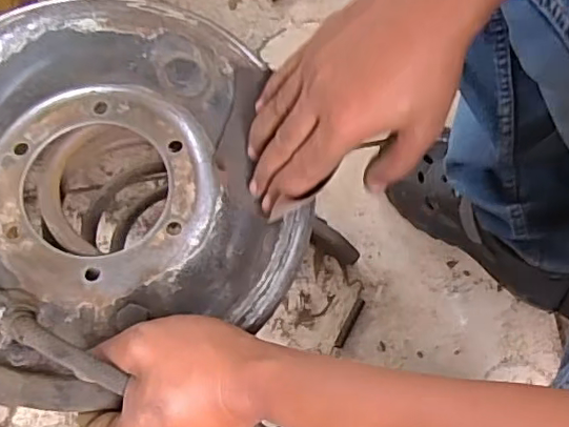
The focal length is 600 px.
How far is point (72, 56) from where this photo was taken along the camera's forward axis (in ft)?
1.446

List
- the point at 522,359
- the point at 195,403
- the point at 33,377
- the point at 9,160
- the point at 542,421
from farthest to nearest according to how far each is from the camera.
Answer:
the point at 522,359 → the point at 9,160 → the point at 33,377 → the point at 195,403 → the point at 542,421

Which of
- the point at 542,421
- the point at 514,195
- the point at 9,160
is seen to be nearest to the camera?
the point at 542,421

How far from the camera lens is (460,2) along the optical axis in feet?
0.984

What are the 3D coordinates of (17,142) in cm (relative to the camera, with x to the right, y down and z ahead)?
(-17.0, -4.4, 41.6)

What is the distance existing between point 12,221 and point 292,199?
0.178 m

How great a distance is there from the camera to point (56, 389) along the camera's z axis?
0.351 m

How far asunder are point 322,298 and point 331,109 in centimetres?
36.9

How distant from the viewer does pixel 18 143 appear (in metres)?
0.414

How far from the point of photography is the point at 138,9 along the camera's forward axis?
433 mm

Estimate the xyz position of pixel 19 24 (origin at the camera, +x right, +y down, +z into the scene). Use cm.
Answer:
(-17.3, -12.2, 43.4)

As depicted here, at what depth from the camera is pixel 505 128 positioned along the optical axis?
0.476 m

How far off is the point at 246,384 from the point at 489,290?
0.422 meters

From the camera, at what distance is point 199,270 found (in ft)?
1.285

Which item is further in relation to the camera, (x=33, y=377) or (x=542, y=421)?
(x=33, y=377)

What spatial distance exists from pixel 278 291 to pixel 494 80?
25.1cm

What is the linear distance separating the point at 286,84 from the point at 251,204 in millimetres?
84

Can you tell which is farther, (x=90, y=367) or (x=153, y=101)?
(x=153, y=101)

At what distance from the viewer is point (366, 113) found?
325mm

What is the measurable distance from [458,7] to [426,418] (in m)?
0.199

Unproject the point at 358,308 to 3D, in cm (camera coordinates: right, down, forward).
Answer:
(8.4, 10.8, 66.0)

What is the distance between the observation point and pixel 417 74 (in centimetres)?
31.5

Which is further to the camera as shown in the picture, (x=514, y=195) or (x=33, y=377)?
(x=514, y=195)
